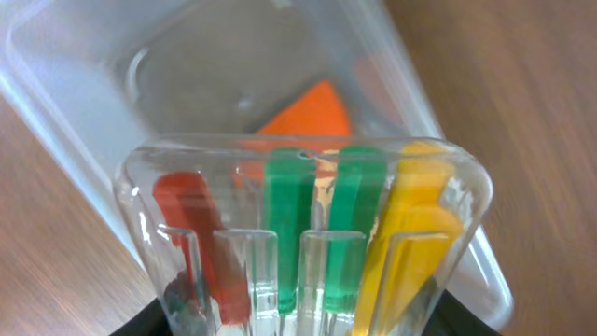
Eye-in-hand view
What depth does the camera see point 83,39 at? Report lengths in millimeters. 235 mm
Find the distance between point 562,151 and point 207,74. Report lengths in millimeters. 346 mm
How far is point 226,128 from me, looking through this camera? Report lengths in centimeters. 25.9 cm
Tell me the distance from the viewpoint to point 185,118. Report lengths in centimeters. 25.4 cm
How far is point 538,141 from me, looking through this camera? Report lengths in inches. 11.5 in
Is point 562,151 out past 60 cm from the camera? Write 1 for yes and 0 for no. 0
